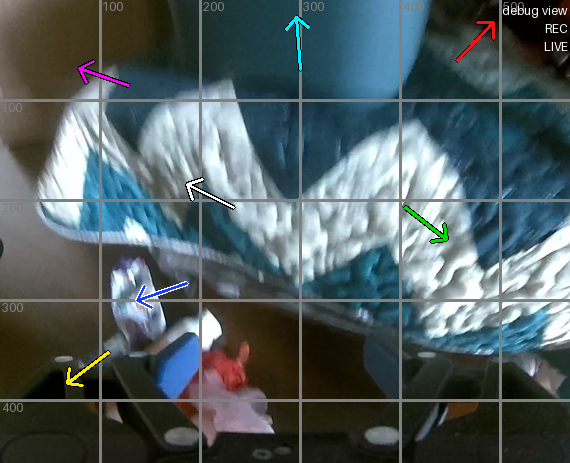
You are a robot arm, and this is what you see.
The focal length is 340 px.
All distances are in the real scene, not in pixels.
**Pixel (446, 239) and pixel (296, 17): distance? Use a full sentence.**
A string stretched from pixel (446, 239) to pixel (296, 17) would measure 6.8 inches.

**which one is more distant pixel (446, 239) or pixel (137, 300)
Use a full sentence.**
In terms of distance to the camera, between pixel (446, 239) and pixel (137, 300) the larger belongs to pixel (137, 300).

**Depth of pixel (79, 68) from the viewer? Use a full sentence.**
Pixel (79, 68) lies at roughly 27.3 inches from the camera.

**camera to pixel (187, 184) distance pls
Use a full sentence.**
From the viewpoint of this photo, pixel (187, 184) is 10.5 inches away.

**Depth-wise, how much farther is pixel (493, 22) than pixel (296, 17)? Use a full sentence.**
The camera's distance to pixel (493, 22) is greater than its distance to pixel (296, 17) by 6.1 inches.

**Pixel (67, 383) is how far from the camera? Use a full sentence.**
Pixel (67, 383) has a depth from the camera of 2.6 inches.

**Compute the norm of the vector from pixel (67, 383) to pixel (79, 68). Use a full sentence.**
The direct distance between pixel (67, 383) and pixel (79, 68) works out to 36.1 inches.

